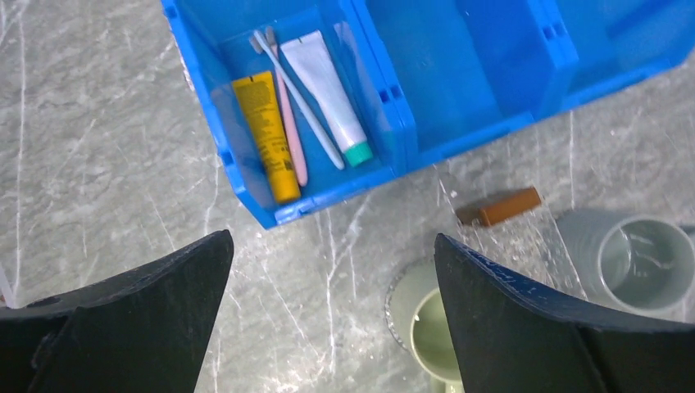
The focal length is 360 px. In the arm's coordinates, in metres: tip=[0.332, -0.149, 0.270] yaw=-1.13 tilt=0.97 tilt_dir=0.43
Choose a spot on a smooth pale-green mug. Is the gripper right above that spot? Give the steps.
Smooth pale-green mug: at (415, 306)
Going straight down, the gripper lands at: (335, 232)
Error right in the picture ≈ 0.074 m
Error up in the picture ≈ -0.064 m
Picture right, in the arm's axes = (cos(yaw), sin(yaw)) = (cos(-1.13), sin(-1.13)) = (0.427, -0.904)
Picture up, in the arm's axes = (-sin(yaw), cos(yaw)) = (0.904, 0.427)
Move = error right × picture right + error up × picture up = 0.074 × (0.427, -0.904) + (-0.064) × (0.904, 0.427) = (-0.026, -0.094) m
Target = tip + move = (0.332, -0.149) + (-0.026, -0.094) = (0.306, -0.243) m
Distance to move = √((-0.026)² + (-0.094)²) = 0.098 m
Lined up (within 0.02 m)? 0.098 ≥ 0.02, so no
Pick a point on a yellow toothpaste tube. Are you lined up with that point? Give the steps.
Yellow toothpaste tube: at (254, 88)
Going straight down, the gripper lands at: (335, 232)
Error right in the picture ≈ -0.094 m
Error up in the picture ≈ 0.162 m
Picture right, in the arm's axes = (cos(yaw), sin(yaw)) = (cos(-1.13), sin(-1.13)) = (0.427, -0.904)
Picture up, in the arm's axes = (-sin(yaw), cos(yaw)) = (0.904, 0.427)
Move = error right × picture right + error up × picture up = -0.094 × (0.427, -0.904) + 0.162 × (0.904, 0.427) = (0.106, 0.154) m
Target = tip + move = (0.332, -0.149) + (0.106, 0.154) = (0.438, 0.005) m
Distance to move = √(0.106² + 0.154²) = 0.187 m
Lined up (within 0.02 m)? 0.187 ≥ 0.02, so no
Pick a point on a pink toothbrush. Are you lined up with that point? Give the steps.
Pink toothbrush: at (288, 118)
Going straight down, the gripper lands at: (335, 232)
Error right in the picture ≈ -0.055 m
Error up in the picture ≈ 0.128 m
Picture right, in the arm's axes = (cos(yaw), sin(yaw)) = (cos(-1.13), sin(-1.13)) = (0.427, -0.904)
Picture up, in the arm's axes = (-sin(yaw), cos(yaw)) = (0.904, 0.427)
Move = error right × picture right + error up × picture up = -0.055 × (0.427, -0.904) + 0.128 × (0.904, 0.427) = (0.092, 0.104) m
Target = tip + move = (0.332, -0.149) + (0.092, 0.104) = (0.424, -0.045) m
Distance to move = √(0.092² + 0.104²) = 0.139 m
Lined up (within 0.02 m)? 0.139 ≥ 0.02, so no
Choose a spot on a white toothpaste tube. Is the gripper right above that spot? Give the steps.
White toothpaste tube: at (305, 51)
Going straight down, the gripper lands at: (335, 232)
Error right in the picture ≈ -0.037 m
Error up in the picture ≈ 0.202 m
Picture right, in the arm's axes = (cos(yaw), sin(yaw)) = (cos(-1.13), sin(-1.13)) = (0.427, -0.904)
Picture up, in the arm's axes = (-sin(yaw), cos(yaw)) = (0.904, 0.427)
Move = error right × picture right + error up × picture up = -0.037 × (0.427, -0.904) + 0.202 × (0.904, 0.427) = (0.167, 0.120) m
Target = tip + move = (0.332, -0.149) + (0.167, 0.120) = (0.499, -0.029) m
Distance to move = √(0.167² + 0.120²) = 0.206 m
Lined up (within 0.02 m)? 0.206 ≥ 0.02, so no
